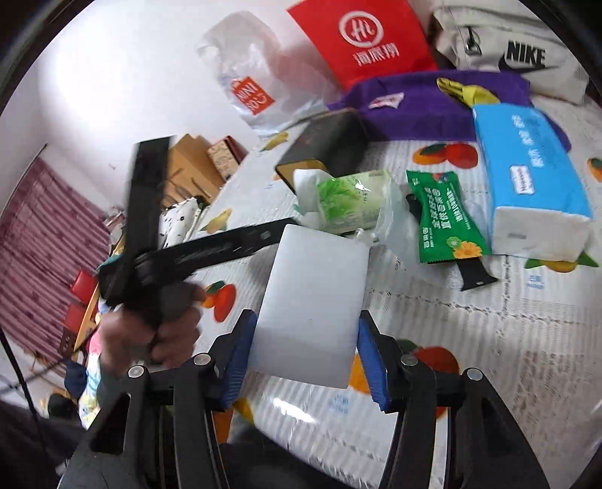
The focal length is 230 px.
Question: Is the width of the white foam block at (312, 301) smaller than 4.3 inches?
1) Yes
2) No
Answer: 1

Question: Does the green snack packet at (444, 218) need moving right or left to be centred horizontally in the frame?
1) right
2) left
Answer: 2

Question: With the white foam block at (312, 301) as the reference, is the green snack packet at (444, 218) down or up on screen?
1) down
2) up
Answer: 2

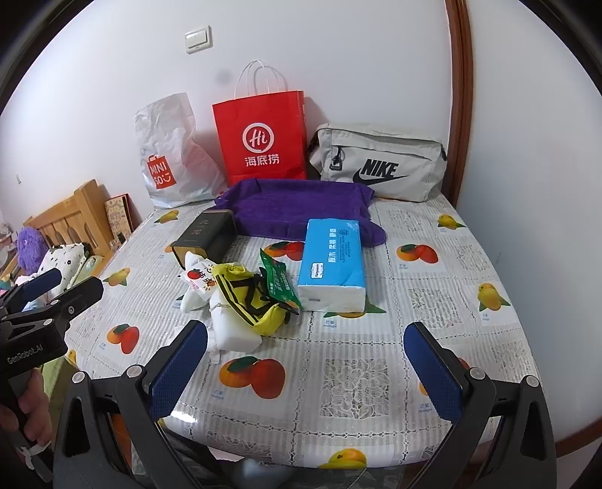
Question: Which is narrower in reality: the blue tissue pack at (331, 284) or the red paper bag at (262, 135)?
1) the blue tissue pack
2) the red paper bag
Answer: 1

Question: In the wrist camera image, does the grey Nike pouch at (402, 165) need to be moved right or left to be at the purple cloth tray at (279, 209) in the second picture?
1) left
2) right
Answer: 1

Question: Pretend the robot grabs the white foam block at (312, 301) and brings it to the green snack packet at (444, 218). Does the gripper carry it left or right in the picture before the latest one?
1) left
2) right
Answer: 2

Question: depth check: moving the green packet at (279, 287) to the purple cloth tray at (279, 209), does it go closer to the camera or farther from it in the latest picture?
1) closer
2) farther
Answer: 2

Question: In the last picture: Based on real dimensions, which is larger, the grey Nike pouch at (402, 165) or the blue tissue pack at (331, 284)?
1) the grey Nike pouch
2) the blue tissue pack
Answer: 1

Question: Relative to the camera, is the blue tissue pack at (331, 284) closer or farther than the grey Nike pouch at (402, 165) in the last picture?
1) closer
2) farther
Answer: 1

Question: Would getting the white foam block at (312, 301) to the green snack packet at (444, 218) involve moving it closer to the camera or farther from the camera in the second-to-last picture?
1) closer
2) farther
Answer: 2

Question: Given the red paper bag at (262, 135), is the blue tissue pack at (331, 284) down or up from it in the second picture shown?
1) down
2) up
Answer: 1

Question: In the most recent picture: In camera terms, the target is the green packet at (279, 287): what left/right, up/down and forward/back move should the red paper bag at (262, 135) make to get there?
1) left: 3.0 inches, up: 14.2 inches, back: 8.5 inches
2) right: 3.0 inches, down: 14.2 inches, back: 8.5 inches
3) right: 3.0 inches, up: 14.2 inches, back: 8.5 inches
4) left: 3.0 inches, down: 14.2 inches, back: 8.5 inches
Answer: 2

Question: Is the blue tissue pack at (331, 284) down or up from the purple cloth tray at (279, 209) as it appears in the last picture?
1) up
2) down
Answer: 2

